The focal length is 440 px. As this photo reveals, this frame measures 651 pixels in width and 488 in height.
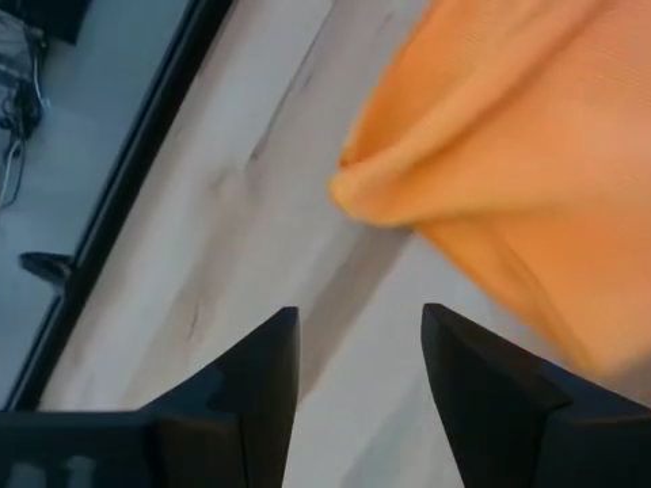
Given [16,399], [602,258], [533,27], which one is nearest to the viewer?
[602,258]

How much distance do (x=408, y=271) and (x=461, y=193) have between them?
52 mm

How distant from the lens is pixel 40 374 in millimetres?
397

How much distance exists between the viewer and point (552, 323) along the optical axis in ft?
0.588

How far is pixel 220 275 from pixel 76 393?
0.197 metres

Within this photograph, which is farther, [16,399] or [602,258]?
[16,399]

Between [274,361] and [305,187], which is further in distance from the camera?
[305,187]

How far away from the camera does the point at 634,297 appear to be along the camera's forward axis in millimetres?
161

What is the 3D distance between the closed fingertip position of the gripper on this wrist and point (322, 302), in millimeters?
145

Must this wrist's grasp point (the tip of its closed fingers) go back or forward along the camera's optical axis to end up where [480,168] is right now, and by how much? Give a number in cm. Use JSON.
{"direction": "forward", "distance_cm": 8.4}

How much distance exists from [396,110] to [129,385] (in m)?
0.286

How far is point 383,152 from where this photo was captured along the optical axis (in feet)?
0.725

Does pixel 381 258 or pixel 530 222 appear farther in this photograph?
pixel 381 258

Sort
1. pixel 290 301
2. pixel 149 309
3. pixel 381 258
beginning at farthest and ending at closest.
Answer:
pixel 149 309 → pixel 290 301 → pixel 381 258

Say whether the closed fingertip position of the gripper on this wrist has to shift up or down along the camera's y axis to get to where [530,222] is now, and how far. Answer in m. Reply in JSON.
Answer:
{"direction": "up", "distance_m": 0.029}

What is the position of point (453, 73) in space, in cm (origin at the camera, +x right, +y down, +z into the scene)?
(6.1, -8.1, 20.9)

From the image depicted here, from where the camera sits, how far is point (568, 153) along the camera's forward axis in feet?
0.581

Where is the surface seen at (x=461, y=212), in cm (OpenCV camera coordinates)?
(6.1, -1.4, 19.8)

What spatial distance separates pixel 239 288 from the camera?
28.9 cm

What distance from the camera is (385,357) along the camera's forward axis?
0.748ft

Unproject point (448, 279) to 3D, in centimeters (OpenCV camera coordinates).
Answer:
(6.0, 1.8, 21.6)

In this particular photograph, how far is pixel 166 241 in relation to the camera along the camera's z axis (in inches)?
13.25

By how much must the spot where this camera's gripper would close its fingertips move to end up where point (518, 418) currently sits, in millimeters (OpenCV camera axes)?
(20, 5, -46)

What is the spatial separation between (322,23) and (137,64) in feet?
6.190

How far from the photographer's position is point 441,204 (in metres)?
0.201

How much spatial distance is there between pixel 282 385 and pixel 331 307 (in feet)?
0.553

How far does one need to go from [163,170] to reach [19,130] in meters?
2.596
